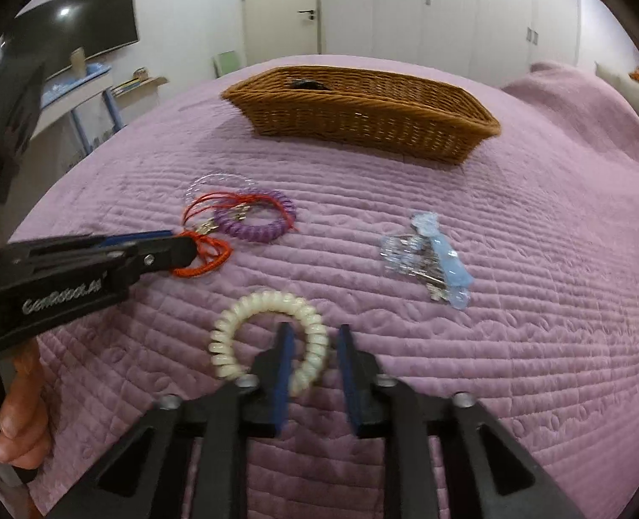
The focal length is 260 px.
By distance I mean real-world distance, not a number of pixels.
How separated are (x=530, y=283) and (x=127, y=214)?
0.33 meters

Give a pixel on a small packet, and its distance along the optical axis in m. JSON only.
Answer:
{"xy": [437, 259], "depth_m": 0.140}

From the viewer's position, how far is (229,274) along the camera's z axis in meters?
0.14

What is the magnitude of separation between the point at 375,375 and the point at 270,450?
55mm

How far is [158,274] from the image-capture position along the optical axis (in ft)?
0.46

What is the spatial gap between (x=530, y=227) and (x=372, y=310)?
179 millimetres

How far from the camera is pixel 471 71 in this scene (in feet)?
4.32

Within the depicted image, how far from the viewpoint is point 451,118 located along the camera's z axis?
0.17 meters

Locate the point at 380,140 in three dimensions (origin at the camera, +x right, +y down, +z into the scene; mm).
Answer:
(60, -117, 232)

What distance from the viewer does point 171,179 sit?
0.698 feet

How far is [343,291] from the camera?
5.33 inches

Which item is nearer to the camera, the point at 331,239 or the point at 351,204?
the point at 331,239

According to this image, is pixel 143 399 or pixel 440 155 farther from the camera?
pixel 440 155

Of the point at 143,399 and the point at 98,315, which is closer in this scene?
the point at 143,399

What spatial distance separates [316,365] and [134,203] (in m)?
0.21

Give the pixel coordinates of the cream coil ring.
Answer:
(230, 322)

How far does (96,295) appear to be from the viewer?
65mm

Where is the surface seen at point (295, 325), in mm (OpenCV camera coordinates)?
(-11, 32, 122)

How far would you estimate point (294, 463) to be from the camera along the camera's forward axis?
0.264 feet
